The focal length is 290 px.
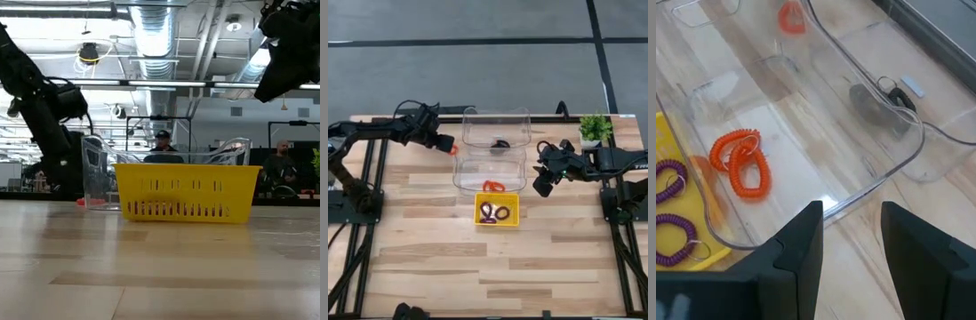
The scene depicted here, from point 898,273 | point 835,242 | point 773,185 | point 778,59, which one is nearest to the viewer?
point 898,273

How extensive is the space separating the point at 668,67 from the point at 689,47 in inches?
1.73

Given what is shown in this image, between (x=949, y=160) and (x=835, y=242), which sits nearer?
(x=835, y=242)

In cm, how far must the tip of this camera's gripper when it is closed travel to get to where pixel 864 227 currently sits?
18.6

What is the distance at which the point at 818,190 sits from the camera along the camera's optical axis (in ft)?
0.991

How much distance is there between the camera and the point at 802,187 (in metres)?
0.304

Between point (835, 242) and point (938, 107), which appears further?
point (938, 107)

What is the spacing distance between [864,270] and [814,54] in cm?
27.6

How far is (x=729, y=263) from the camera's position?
0.883 ft

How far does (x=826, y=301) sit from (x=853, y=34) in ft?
1.114

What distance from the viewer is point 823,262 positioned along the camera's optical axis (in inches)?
10.65

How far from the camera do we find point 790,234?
0.254ft

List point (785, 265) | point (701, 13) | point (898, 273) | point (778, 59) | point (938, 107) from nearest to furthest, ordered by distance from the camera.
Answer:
point (785, 265)
point (898, 273)
point (938, 107)
point (778, 59)
point (701, 13)

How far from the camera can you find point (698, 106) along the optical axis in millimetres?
349

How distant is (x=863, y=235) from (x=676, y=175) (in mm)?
201

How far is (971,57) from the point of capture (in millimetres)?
367

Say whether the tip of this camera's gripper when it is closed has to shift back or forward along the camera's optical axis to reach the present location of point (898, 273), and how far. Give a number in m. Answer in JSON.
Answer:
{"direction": "back", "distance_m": 0.023}

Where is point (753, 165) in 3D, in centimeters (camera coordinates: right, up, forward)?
(-6.8, -0.5, 31.5)

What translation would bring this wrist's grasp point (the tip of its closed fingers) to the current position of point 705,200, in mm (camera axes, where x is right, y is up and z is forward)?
(-95, -10, 104)

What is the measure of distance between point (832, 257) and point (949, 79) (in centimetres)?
27.0

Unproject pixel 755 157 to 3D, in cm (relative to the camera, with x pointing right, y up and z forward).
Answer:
(-6.4, 0.2, 31.3)

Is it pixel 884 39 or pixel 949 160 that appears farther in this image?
pixel 884 39

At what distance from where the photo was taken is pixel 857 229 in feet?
0.932

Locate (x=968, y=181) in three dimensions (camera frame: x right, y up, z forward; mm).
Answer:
(166, -24, 307)

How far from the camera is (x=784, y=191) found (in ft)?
0.989

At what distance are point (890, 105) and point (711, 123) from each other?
20.6cm

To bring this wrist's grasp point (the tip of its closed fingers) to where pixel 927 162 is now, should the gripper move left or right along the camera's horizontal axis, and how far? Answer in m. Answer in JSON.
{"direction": "right", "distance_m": 0.110}
